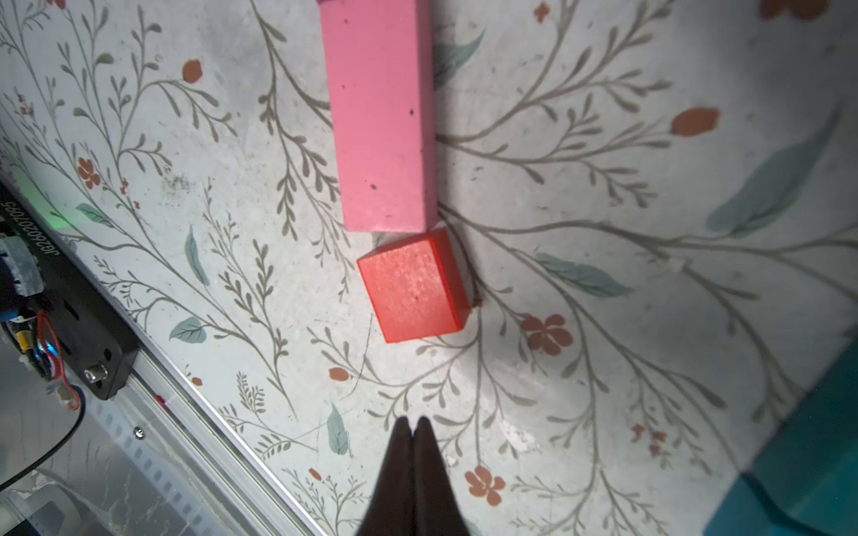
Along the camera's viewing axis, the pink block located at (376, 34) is 3.1 in out.
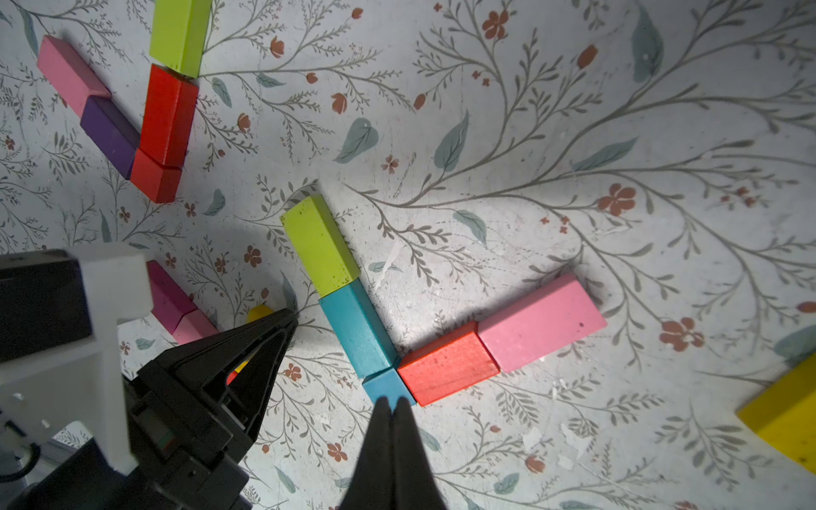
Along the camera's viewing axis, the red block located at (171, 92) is 8.0 in out.
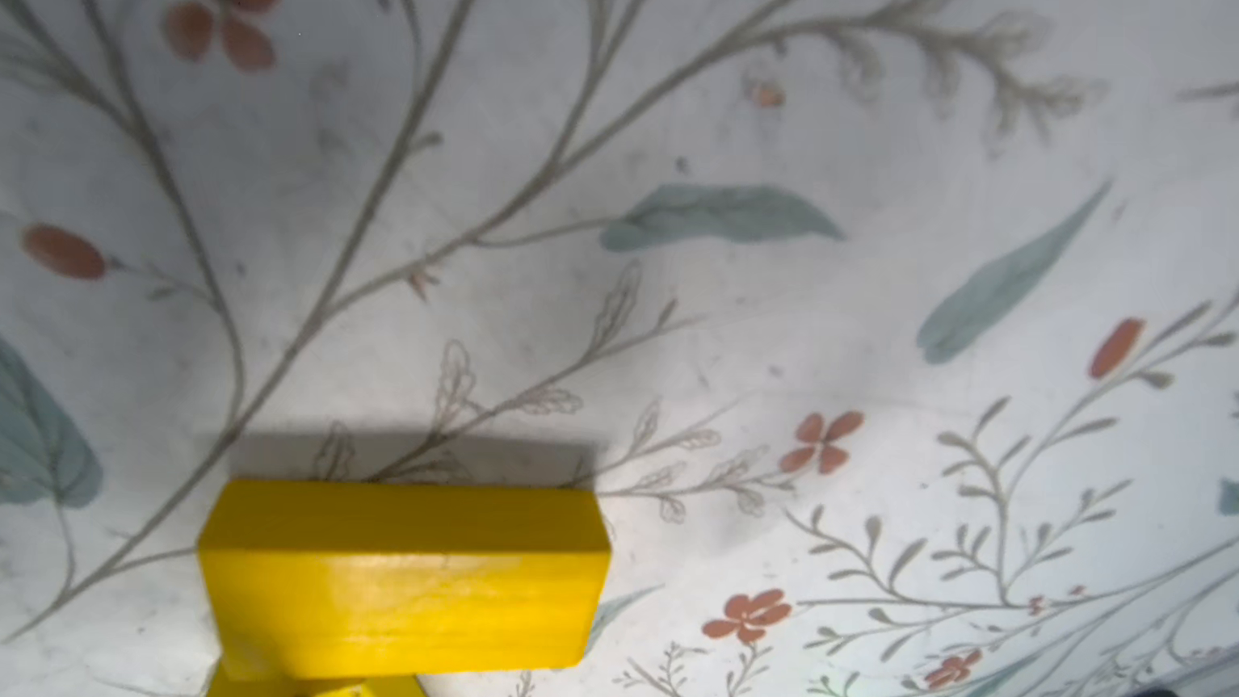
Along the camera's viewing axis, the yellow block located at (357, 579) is 3.2 in out.
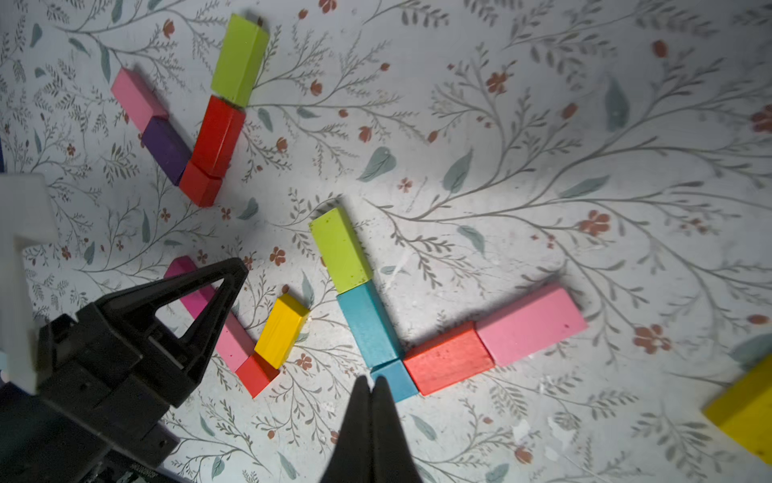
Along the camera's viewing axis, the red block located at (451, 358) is 7.7 in out.
